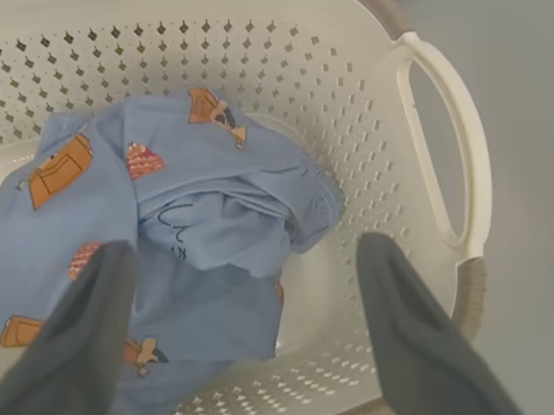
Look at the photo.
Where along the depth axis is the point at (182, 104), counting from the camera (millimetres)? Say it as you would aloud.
two hundred eighty millimetres
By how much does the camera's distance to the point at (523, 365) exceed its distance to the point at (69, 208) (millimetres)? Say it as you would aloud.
one hundred fourteen millimetres
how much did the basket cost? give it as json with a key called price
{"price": "can't tell from the photo"}
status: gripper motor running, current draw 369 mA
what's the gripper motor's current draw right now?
the gripper motor is drawing 369 mA.
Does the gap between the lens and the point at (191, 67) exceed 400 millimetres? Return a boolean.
false
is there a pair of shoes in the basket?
no, there are no shoes in it.
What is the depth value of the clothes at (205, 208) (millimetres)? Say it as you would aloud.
two hundred fifty-two millimetres
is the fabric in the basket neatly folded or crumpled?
crumpled
